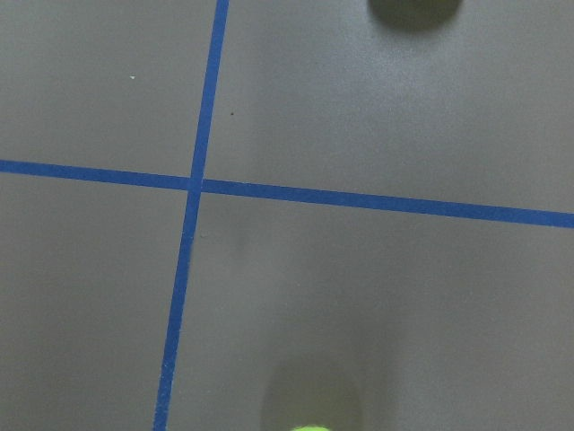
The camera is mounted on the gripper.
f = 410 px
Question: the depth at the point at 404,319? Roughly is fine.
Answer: 29 centimeters

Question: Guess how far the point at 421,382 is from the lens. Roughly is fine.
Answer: 28 centimeters

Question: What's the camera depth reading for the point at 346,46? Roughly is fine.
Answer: 31 centimeters

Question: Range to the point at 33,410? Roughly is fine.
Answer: 31 centimeters

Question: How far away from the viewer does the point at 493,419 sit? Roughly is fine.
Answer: 27 centimeters

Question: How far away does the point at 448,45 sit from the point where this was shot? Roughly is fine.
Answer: 30 centimeters

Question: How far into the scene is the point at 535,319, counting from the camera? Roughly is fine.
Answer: 28 centimeters

